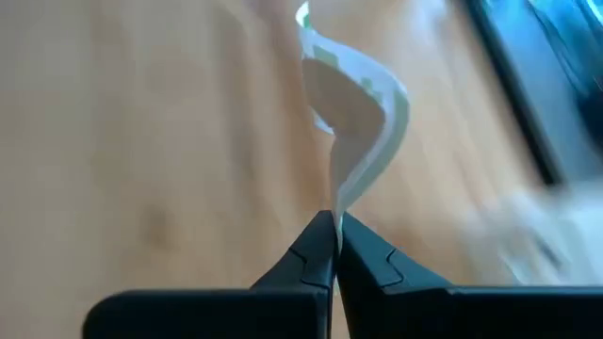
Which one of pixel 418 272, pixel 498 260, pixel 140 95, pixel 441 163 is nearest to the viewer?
pixel 418 272

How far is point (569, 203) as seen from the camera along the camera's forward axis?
40.3 cm

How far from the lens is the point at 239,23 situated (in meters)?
0.321

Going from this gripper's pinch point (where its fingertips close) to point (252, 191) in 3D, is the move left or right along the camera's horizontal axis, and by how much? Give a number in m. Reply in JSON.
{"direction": "left", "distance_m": 0.058}

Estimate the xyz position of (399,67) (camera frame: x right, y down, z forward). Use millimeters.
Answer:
(117, -132, 389)

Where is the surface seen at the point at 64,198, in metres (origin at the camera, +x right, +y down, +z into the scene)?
(-0.169, 0.019, 0.210)

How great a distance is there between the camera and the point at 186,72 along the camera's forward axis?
27.8 cm

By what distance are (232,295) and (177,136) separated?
0.244m

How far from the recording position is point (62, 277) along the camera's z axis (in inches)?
7.64

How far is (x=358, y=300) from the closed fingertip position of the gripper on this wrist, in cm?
3.7

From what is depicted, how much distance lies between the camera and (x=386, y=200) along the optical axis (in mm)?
308

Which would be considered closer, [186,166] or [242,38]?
[186,166]

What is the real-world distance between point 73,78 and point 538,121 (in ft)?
1.837

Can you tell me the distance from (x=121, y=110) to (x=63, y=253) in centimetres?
11.3

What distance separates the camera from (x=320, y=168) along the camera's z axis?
294 millimetres

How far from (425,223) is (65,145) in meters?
0.322

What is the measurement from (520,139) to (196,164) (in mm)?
432

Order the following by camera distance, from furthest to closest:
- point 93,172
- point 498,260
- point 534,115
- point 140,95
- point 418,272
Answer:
1. point 534,115
2. point 498,260
3. point 140,95
4. point 93,172
5. point 418,272

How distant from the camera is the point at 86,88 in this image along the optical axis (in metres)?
0.241

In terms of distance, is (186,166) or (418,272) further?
(186,166)

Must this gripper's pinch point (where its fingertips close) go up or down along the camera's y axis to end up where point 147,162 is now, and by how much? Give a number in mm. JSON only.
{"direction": "up", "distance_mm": 25}

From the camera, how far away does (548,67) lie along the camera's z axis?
0.529 metres

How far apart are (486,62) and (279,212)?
0.417 m

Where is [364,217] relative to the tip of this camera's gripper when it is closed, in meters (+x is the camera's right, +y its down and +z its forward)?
(0.043, 0.027, 0.182)

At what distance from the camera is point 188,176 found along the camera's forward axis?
0.246m

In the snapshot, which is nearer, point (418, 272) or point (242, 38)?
point (418, 272)

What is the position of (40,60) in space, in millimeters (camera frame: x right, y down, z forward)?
(-209, -85, 235)
